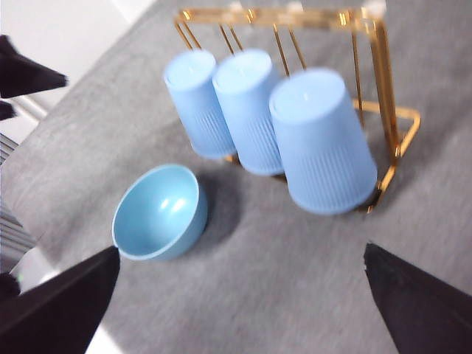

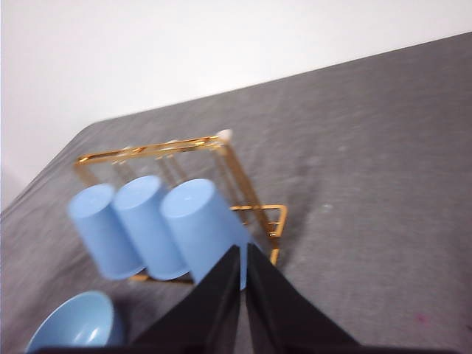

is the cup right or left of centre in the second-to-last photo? right
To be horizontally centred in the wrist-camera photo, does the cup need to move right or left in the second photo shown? right
